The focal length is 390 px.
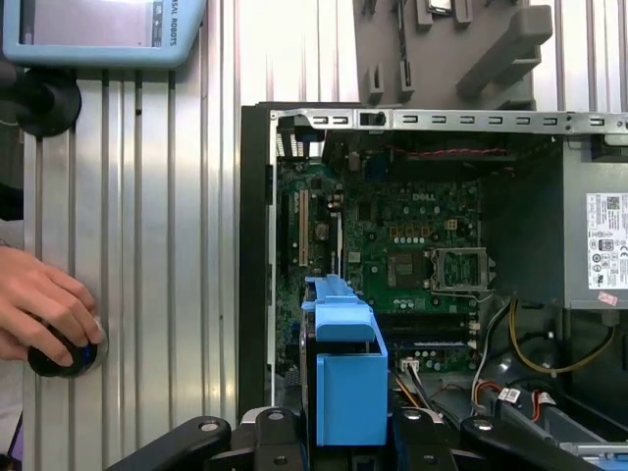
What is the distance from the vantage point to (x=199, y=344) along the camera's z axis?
0.462 m

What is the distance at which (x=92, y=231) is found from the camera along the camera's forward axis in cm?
46.5

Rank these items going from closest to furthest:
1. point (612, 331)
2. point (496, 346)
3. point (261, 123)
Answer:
point (261, 123) < point (612, 331) < point (496, 346)

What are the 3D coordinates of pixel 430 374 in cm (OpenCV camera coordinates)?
(13.6, 15.4, 44.5)

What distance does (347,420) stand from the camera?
0.114m

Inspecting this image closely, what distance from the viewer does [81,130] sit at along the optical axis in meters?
0.468

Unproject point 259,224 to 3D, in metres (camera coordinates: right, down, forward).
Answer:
(-0.039, -0.012, 0.292)

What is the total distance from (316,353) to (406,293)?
0.346m

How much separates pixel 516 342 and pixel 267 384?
11.30 inches

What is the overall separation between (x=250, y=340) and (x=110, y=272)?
0.265 metres

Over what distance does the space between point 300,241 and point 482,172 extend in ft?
0.648

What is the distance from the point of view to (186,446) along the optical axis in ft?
0.319

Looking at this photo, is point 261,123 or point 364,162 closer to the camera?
point 261,123

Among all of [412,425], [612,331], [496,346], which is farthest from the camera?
[496,346]

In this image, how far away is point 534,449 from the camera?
98 mm

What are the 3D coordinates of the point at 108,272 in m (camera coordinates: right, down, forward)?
(-0.244, 0.039, 0.464)

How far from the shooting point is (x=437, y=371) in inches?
17.56

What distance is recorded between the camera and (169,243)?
46.6 cm

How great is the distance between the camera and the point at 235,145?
0.470 metres

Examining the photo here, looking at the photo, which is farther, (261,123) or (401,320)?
(401,320)

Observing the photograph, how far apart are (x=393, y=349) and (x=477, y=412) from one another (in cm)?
11.0

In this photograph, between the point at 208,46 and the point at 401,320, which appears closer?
the point at 401,320

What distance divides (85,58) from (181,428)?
47.3 cm
